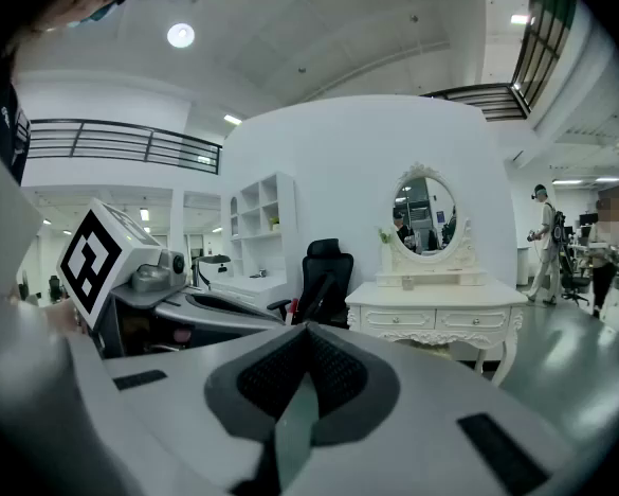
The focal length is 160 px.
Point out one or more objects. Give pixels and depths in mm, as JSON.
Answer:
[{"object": "pot", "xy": [406, 282], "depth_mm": 886}]

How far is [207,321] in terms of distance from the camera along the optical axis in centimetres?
8.6

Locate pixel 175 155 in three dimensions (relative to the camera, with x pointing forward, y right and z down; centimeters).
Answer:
(245.8, -280.4, -191.8)

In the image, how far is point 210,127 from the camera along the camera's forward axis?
9.716 ft

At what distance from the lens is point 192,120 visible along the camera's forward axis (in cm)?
266.8

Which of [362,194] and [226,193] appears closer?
[362,194]

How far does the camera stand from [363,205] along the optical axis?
128.6 cm

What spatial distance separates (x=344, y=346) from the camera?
0.078m

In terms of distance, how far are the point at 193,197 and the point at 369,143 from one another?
3.381 m

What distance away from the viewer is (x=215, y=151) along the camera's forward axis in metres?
3.046

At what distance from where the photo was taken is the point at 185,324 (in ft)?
0.270

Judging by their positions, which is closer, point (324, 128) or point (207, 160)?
point (324, 128)

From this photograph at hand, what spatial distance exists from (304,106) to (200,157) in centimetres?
257.0

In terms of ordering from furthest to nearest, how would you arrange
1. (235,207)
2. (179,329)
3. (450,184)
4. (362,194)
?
(235,207) > (362,194) > (450,184) > (179,329)

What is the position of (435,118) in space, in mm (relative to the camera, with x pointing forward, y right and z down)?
(827, 969, -991)

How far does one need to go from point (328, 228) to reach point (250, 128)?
94.76 inches

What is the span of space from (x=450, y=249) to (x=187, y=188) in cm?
381.1

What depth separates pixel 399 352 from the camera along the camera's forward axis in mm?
68
